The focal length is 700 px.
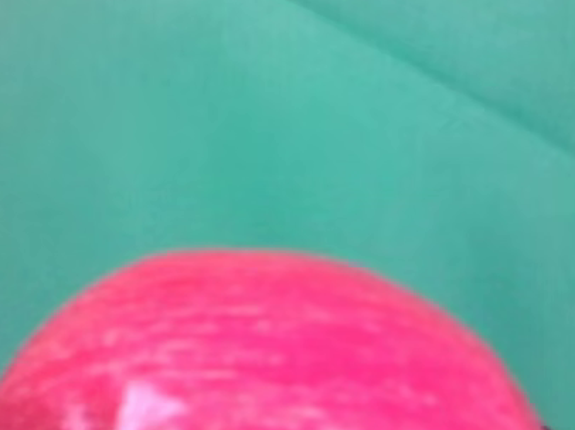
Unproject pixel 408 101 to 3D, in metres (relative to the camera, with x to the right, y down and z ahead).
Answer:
(0.027, -0.025, 0.159)

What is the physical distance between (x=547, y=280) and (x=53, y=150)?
11.7 centimetres

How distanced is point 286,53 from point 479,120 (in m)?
0.046

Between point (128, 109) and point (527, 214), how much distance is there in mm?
94

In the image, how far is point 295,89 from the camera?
0.530 feet

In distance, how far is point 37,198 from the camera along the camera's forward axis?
16.6 centimetres

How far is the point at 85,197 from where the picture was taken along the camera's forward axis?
16.5cm

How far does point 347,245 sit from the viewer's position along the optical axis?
0.158m

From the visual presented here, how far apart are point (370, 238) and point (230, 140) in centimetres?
3.9

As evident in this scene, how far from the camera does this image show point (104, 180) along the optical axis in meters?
0.165

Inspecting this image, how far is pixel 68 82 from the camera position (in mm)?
167

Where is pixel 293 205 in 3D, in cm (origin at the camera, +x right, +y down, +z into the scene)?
(0.1, -0.2, 16.0)

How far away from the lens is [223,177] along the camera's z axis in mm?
162

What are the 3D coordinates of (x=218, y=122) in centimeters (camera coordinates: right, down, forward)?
(-1.6, -2.2, 16.3)

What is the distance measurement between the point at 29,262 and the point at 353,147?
0.081 m

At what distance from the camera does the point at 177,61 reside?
165mm

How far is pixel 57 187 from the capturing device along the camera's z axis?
0.166 meters

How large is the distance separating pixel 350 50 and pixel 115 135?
58 mm
